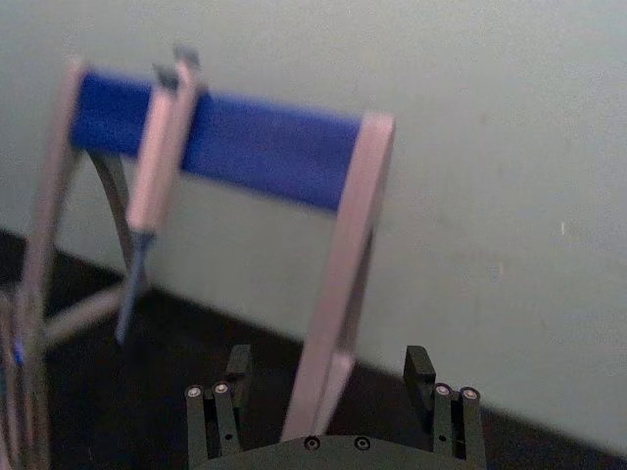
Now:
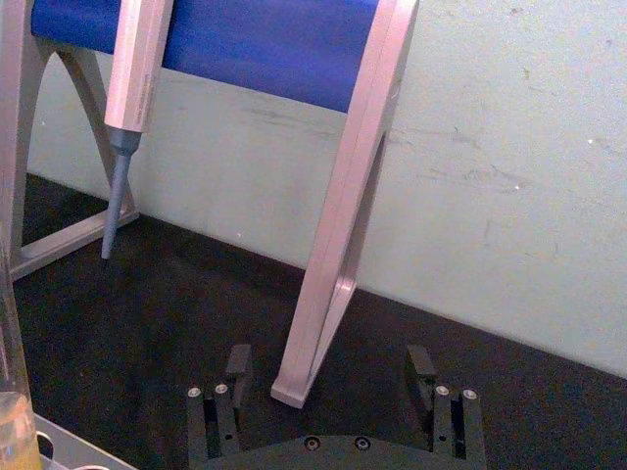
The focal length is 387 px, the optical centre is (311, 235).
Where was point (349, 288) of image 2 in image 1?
[348, 363]
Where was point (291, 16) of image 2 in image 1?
[289, 132]
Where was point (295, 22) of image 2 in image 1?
[292, 137]
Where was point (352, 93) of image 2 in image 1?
[341, 193]
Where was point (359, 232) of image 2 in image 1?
[355, 309]
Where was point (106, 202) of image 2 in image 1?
[122, 276]
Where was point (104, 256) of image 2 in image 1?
[120, 334]
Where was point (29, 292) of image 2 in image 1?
[47, 366]
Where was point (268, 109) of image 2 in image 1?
hidden
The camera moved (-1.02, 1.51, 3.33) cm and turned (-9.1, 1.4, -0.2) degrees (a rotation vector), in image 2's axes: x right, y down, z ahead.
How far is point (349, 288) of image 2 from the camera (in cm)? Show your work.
Same point in image 1: (348, 363)
Lens distortion: small
Without the rotation = (348, 363) rotated by (9.1, -1.4, 0.2) degrees = (337, 298)
Shift in x = 337 - 349 = -12 px
Pixels from centre = 337 - 311 = 26 px
Depth = (focal length × move right - pixels from centre × move ahead) / shift = (387 × (-1.02) - 26 × 3.33) / (-12) = (-394.74 - 86.58) / (-12) = -481.32 / (-12) = 40.1 cm
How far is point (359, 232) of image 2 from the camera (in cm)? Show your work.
Same point in image 1: (355, 309)
Lens distortion: small
Without the rotation = (355, 309) rotated by (9.1, -1.4, 0.2) degrees = (345, 247)
Shift in y = 247 - 232 = 15 px
Pixels from centre = 247 - 235 = 12 px
Depth = (focal length × move down - pixels from centre × move ahead) / shift = (387 × 1.51 - 12 × 3.33) / 15 = (584.37 - 39.96) / 15 = 544.41 / 15 = 36.3 cm
